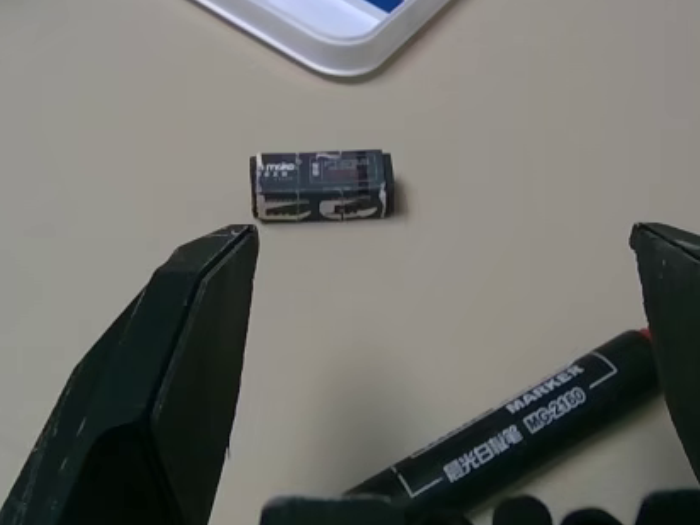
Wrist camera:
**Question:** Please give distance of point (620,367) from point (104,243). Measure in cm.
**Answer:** Around 15 cm, point to point.

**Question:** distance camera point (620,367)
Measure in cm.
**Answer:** It's about 17 cm away.

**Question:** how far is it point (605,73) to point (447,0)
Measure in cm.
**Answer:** It comes to 7 cm.

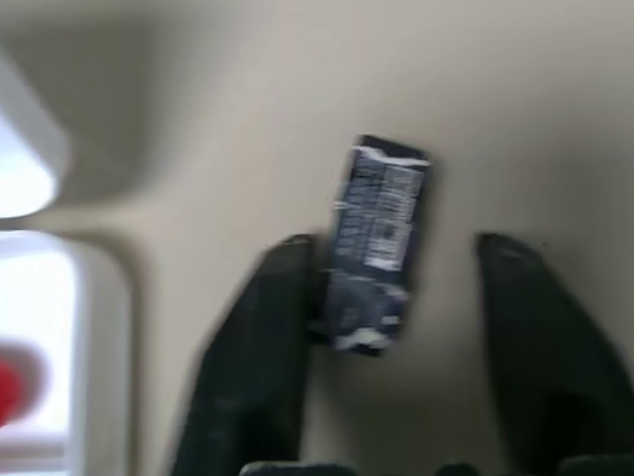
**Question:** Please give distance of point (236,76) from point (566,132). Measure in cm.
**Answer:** Around 8 cm, point to point.

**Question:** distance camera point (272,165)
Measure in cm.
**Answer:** It's about 13 cm away.

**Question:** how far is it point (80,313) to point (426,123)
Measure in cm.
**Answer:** It comes to 9 cm.

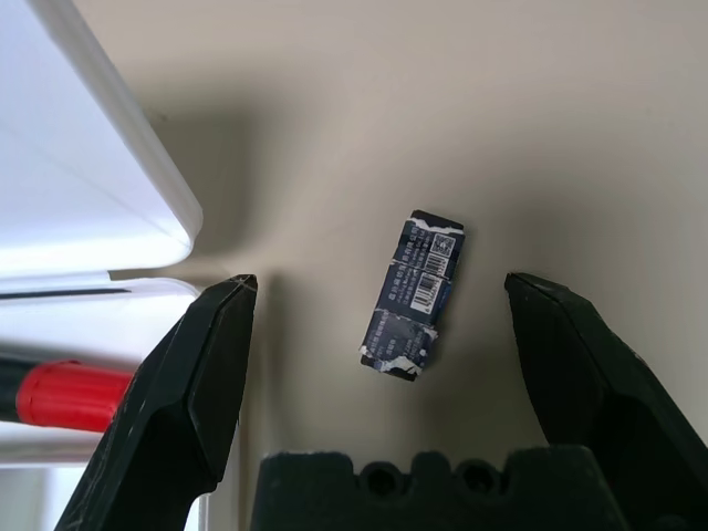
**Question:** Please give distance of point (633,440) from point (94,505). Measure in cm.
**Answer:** Around 9 cm, point to point.

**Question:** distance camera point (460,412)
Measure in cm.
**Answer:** It's about 12 cm away.

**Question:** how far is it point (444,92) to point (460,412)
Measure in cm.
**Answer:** It comes to 10 cm.

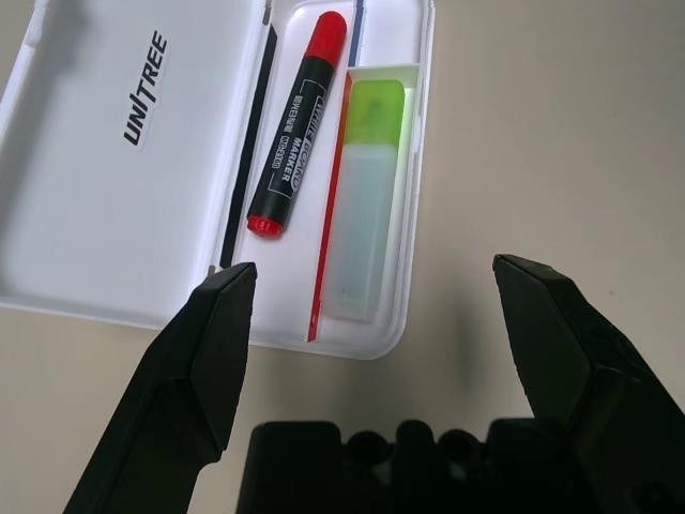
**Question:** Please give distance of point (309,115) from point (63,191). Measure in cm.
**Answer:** Around 11 cm, point to point.

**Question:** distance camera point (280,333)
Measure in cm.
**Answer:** It's about 19 cm away.

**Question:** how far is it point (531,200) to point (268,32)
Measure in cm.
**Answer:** It comes to 16 cm.

